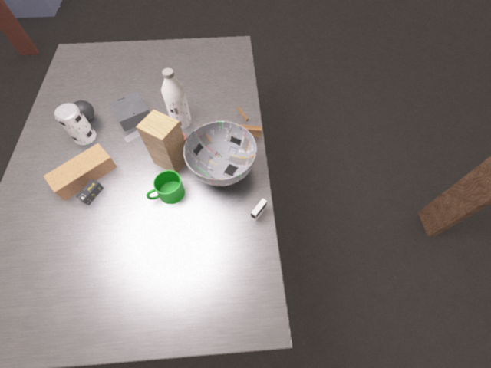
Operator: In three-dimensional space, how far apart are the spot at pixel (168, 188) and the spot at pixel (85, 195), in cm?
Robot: 22.0 centimetres
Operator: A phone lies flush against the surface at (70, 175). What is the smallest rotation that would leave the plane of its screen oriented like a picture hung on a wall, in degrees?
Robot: 90°
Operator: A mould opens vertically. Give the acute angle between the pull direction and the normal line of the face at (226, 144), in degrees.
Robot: 42°
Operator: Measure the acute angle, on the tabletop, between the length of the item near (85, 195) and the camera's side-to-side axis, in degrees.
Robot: 64°
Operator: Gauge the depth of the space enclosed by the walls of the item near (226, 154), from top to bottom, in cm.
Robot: 8.9 centimetres
